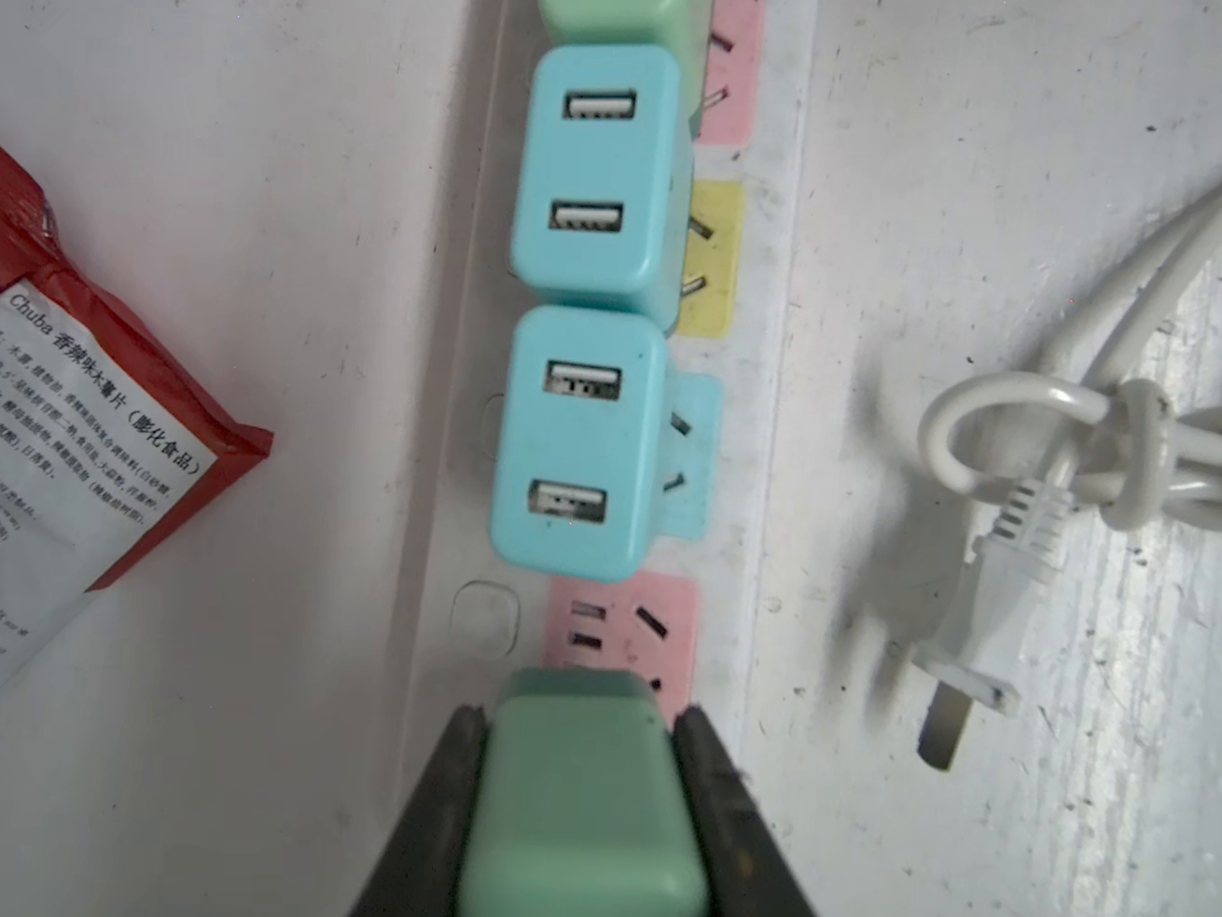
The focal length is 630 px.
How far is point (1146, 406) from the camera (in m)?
0.118
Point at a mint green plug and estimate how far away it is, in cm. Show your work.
Location: (584, 868)
Endpoints: (476, 809), (687, 809)
Size in pixels = 687 - 476 = 211 px
Actual size ≈ 2.3 cm
Depth = focal length × actual size / size in pixels = 630 × 2.3 / 211 = 6.9 cm
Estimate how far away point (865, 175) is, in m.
0.165
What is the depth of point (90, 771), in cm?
20.6
